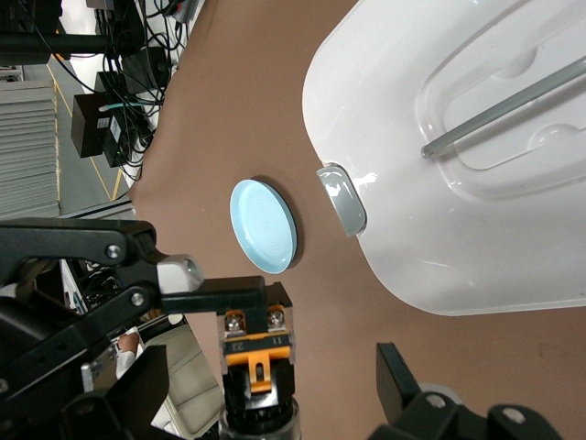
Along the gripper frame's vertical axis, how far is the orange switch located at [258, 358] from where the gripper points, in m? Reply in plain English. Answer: In the tool frame, the vertical correction needed to align with the orange switch located at [258, 358] is 0.026 meters down.
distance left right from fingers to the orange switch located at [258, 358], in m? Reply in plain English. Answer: The left/right displacement of the orange switch located at [258, 358] relative to the tool tip is 0.010 meters left.
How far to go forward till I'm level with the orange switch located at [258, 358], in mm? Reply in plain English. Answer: Along where the gripper points, the separation between its tips and the orange switch located at [258, 358] is 42 millimeters.
